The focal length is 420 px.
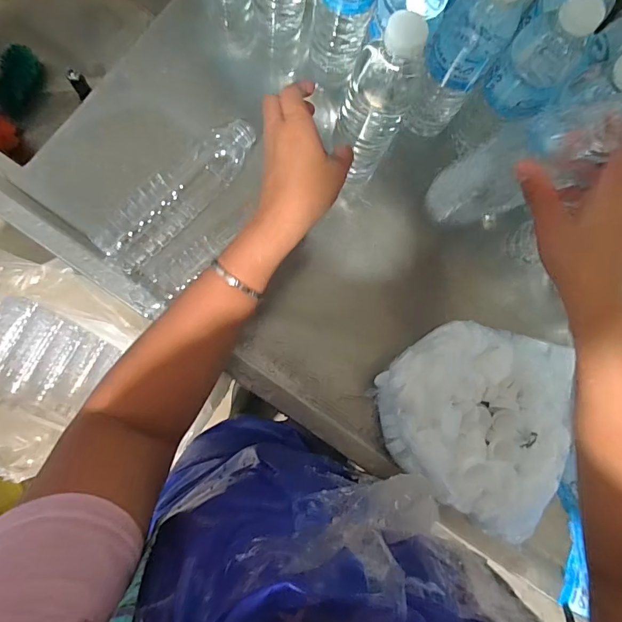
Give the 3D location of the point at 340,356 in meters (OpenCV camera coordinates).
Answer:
(0.034, 0.053, 0.494)

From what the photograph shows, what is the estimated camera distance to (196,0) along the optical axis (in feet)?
1.683

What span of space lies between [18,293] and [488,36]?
772 millimetres

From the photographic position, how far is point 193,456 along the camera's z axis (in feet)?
1.736

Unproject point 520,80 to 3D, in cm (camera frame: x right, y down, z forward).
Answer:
(19.4, -21.3, 39.2)

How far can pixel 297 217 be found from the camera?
34.1cm

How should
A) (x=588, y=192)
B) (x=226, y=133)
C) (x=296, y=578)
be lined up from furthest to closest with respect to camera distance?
(x=226, y=133) → (x=588, y=192) → (x=296, y=578)

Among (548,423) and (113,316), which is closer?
(548,423)

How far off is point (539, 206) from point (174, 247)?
359 millimetres

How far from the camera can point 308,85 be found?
15.19 inches

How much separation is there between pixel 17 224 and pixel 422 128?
0.477 m

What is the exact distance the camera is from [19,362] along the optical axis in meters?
0.867

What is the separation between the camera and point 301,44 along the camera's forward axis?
520 millimetres

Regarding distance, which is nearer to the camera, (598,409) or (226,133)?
(598,409)

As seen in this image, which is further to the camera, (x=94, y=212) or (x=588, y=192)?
(x=94, y=212)

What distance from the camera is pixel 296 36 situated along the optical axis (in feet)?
1.720

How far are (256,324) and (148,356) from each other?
0.563 feet

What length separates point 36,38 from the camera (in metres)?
0.855

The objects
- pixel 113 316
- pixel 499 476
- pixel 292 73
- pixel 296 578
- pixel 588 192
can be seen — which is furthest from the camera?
pixel 113 316

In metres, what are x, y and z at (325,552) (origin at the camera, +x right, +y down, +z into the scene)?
(0.007, 0.120, 0.210)

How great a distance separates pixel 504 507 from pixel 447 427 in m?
0.098

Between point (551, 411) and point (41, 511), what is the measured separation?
462mm

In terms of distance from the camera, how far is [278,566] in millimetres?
198
